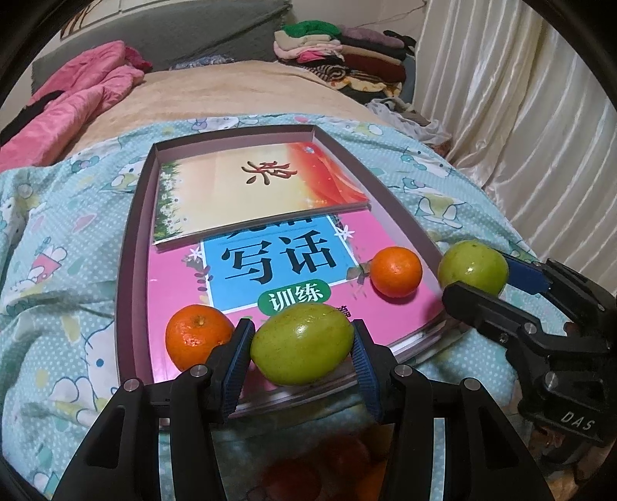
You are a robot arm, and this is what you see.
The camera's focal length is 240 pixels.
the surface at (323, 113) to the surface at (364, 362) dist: 21 in
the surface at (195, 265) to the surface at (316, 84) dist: 32 in
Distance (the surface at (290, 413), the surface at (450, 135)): 61 in
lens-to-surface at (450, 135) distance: 42 in
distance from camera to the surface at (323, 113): 18 in
